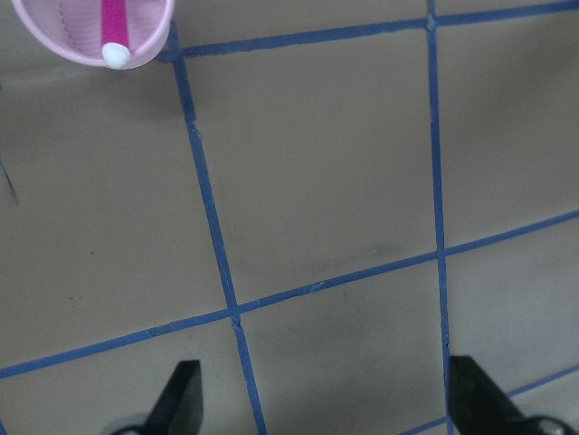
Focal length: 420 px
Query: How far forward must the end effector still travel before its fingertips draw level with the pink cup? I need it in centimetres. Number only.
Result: 18.4
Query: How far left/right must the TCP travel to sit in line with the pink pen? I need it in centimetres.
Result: left 11.5
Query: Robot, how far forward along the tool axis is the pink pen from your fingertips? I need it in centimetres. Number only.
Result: 10.3
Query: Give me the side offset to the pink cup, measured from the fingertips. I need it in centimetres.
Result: left 18.7
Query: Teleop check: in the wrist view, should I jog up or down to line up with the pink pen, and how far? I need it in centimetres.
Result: up 15.6
